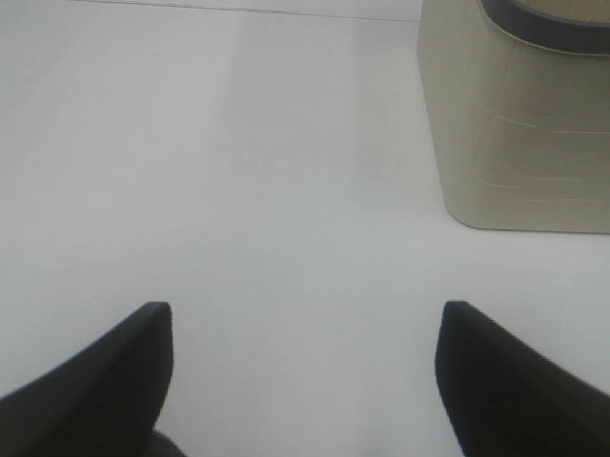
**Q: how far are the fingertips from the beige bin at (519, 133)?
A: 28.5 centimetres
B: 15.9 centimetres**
A: 28.5 centimetres

